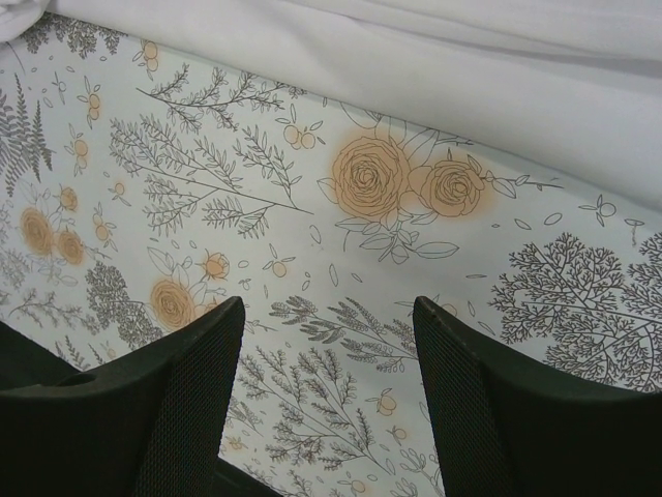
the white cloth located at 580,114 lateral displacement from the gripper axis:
right by 0.101 m
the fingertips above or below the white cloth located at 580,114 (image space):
below
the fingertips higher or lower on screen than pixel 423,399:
higher
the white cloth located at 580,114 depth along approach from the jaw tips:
0.065 m
